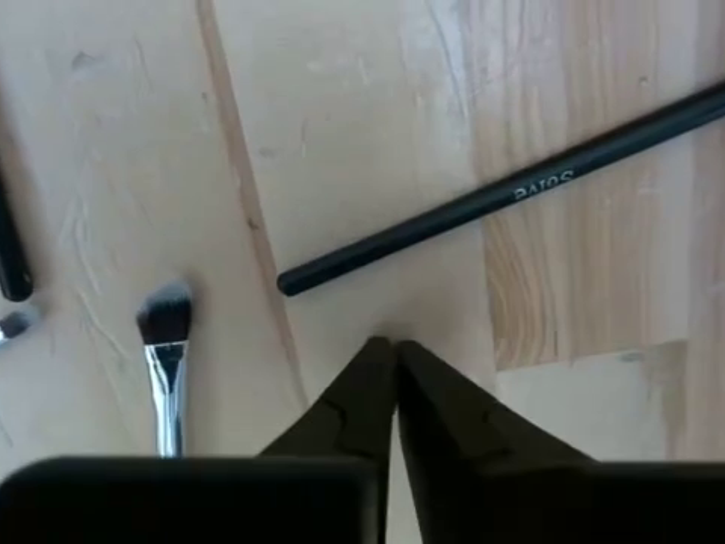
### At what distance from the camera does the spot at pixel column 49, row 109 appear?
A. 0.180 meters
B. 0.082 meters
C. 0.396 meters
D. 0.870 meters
B

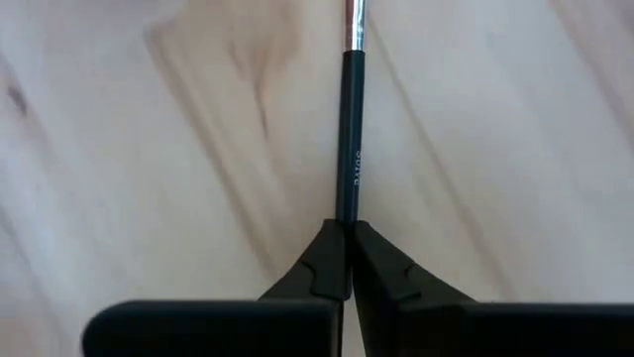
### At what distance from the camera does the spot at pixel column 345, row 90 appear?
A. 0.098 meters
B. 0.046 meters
A

